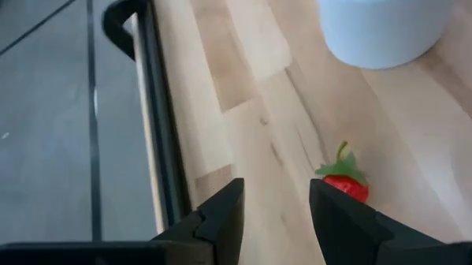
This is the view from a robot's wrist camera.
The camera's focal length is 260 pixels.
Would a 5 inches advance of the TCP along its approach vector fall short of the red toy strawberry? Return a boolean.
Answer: false
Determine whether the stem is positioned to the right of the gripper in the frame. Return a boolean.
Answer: true
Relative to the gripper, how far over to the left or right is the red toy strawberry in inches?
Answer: Seen from the wrist camera, the red toy strawberry is offset from the fingertips by 1.9 inches right.
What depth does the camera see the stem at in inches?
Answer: Relative to the camera, the stem sits at a depth of 8.0 inches.
